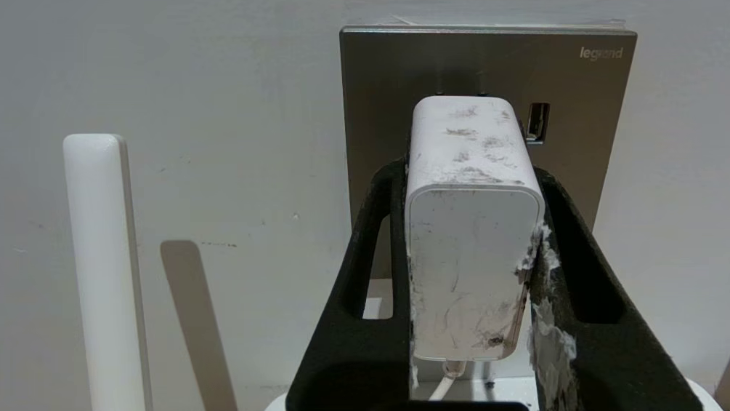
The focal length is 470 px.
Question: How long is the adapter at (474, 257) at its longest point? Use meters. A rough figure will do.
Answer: 0.06

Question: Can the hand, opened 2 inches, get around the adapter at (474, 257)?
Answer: yes

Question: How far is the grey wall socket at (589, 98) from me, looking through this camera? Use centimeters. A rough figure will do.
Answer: 14

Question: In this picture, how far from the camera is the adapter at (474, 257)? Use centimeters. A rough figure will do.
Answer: 9

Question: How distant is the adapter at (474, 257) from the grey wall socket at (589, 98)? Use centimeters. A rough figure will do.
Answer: 7

